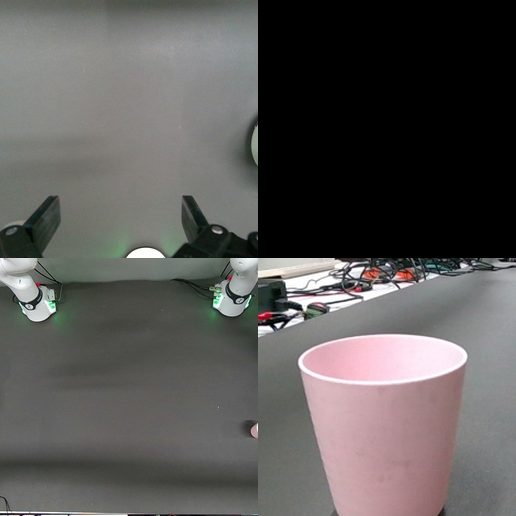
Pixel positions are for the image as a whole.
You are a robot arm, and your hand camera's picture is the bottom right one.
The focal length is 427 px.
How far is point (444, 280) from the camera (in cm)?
115.8
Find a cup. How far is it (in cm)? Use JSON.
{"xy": [385, 433], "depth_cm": 16.9}
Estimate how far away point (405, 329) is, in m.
0.602
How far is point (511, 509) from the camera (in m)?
0.220
